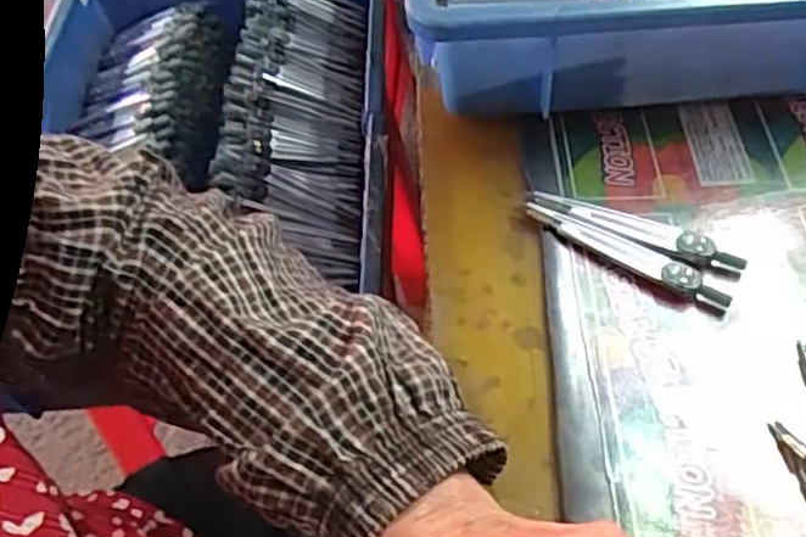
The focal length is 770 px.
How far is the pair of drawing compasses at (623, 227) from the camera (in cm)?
38.2
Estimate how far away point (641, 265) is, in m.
0.370
